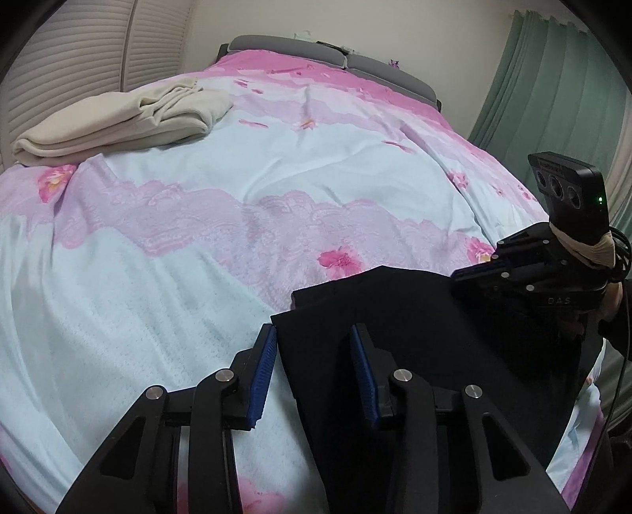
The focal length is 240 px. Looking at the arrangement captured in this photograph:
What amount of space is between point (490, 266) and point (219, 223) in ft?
0.675

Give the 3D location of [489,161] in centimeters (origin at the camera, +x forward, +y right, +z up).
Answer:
(85.3, 84.3, 52.6)

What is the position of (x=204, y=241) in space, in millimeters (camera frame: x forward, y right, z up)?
(148, -72, 19)

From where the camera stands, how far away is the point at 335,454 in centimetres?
8.4

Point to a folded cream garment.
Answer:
[119, 119]

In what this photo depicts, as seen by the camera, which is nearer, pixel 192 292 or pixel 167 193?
pixel 192 292

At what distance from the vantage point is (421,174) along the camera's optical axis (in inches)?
12.40

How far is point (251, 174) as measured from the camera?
0.696 feet

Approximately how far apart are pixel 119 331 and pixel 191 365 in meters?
0.041

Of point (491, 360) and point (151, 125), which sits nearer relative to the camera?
point (491, 360)

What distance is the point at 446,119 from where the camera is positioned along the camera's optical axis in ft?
6.136

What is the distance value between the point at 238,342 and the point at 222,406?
55 mm

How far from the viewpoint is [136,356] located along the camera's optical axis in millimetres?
86

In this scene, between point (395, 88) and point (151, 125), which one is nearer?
point (151, 125)

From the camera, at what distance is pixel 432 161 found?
0.385 meters

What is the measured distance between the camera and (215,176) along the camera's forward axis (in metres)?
0.196

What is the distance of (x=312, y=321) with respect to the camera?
12.3cm

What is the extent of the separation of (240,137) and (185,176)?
0.108 metres
